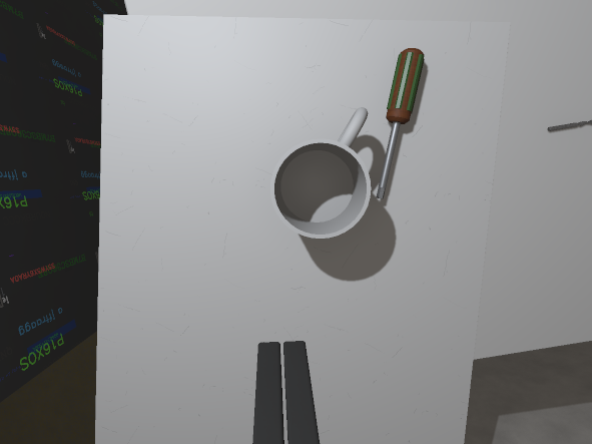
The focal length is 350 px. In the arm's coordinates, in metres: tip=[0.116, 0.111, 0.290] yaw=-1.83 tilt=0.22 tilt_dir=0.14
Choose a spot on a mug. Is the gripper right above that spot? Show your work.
Mug: pixel (323, 184)
Spot straight below the gripper: (297, 237)
Offset right in the image ≈ 0.026 m
Offset up in the image ≈ 0.050 m
Image right, in the arm's axes = (cos(yaw), sin(yaw)) = (cos(-1.83), sin(-1.83)) = (-0.256, -0.967)
Image up, in the arm's axes = (-sin(yaw), cos(yaw)) = (0.967, -0.256)
Move = offset right × image right + offset up × image up = 0.026 × (-0.256, -0.967) + 0.050 × (0.967, -0.256) = (0.042, -0.038) m
New position = tip + move = (0.116, 0.111) + (0.042, -0.038) = (0.158, 0.073) m
Length of the move = √(0.042² + (-0.038)²) = 0.057 m
Lined up (within 0.02 m)? 0.057 ≥ 0.02, so no
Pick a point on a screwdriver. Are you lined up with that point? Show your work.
Screwdriver: pixel (401, 103)
Spot straight below the gripper: (297, 237)
Offset right in the image ≈ 0.093 m
Offset up in the image ≈ 0.117 m
Image right, in the arm's axes = (cos(yaw), sin(yaw)) = (cos(-1.83), sin(-1.83)) = (-0.256, -0.967)
Image up, in the arm's axes = (-sin(yaw), cos(yaw)) = (0.967, -0.256)
Move = offset right × image right + offset up × image up = 0.093 × (-0.256, -0.967) + 0.117 × (0.967, -0.256) = (0.089, -0.120) m
New position = tip + move = (0.116, 0.111) + (0.089, -0.120) = (0.205, -0.009) m
Length of the move = √(0.089² + (-0.120)²) = 0.149 m
Lined up (within 0.02 m)? 0.149 ≥ 0.02, so no
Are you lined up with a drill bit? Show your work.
Drill bit: pixel (568, 125)
Spot straight below the gripper: (297, 237)
Offset right in the image ≈ 0.240 m
Offset up in the image ≈ 0.091 m
Image right, in the arm's axes = (cos(yaw), sin(yaw)) = (cos(-1.83), sin(-1.83)) = (-0.256, -0.967)
Image up, in the arm's axes = (-sin(yaw), cos(yaw)) = (0.967, -0.256)
Move = offset right × image right + offset up × image up = 0.240 × (-0.256, -0.967) + 0.091 × (0.967, -0.256) = (0.027, -0.255) m
New position = tip + move = (0.116, 0.111) + (0.027, -0.255) = (0.143, -0.144) m
Length of the move = √(0.027² + (-0.255)²) = 0.256 m
Lined up (within 0.02 m)? 0.256 ≥ 0.02, so no
